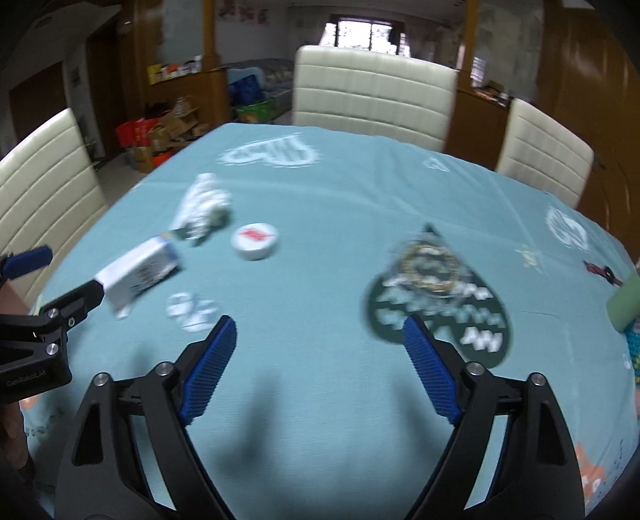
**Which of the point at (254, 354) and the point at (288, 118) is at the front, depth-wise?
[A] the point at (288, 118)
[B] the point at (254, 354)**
[B] the point at (254, 354)

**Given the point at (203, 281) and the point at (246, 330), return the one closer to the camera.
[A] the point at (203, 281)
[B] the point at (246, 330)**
[B] the point at (246, 330)

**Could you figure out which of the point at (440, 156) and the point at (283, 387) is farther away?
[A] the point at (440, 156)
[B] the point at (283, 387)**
[A] the point at (440, 156)

